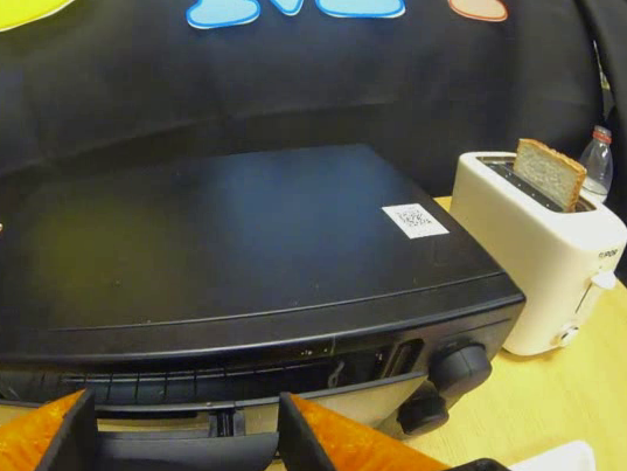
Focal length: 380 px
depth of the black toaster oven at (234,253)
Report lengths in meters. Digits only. 0.190
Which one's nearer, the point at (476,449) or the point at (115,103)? point at (476,449)
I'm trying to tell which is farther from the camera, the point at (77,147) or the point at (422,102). point at (422,102)
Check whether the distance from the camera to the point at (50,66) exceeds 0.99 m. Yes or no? No.
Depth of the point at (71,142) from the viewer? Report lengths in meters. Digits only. 0.469
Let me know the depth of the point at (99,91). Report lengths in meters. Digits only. 0.449
